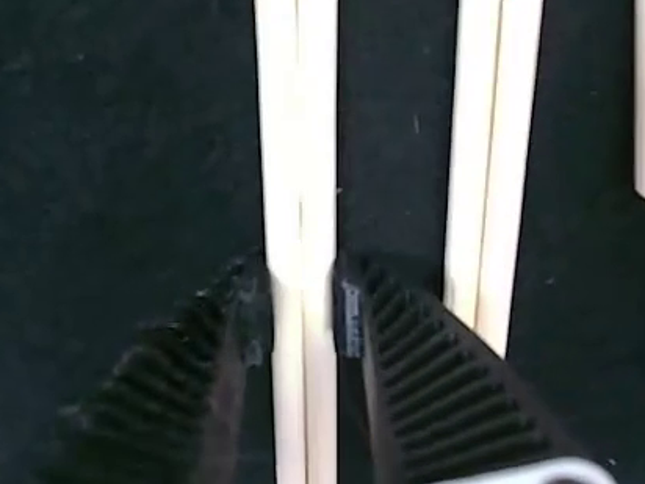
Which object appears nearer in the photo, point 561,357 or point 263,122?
point 263,122

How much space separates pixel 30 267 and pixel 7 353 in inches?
0.67

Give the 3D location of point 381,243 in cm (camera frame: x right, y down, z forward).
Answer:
(1.0, 0.0, 11.7)

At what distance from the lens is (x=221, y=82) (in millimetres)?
104

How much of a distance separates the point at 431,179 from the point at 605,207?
3.0cm

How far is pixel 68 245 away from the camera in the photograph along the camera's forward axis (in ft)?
0.38

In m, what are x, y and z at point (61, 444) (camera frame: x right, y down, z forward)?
(-0.032, 0.024, 0.090)

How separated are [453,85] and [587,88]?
21 millimetres

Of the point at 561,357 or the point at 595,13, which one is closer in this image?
the point at 595,13

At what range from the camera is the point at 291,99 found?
0.344ft

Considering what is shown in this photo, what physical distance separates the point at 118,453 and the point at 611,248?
3.28 inches

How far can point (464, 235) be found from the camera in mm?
116

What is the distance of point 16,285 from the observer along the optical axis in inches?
4.62

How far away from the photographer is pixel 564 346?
0.422 ft

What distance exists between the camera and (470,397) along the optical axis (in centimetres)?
9.5

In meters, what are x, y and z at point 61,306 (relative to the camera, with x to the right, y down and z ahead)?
(-0.042, 0.010, 0.119)

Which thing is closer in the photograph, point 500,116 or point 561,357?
point 500,116

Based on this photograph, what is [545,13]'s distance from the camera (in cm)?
10.2

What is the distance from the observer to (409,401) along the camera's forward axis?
3.79 inches

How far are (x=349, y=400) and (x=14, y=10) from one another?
85 millimetres
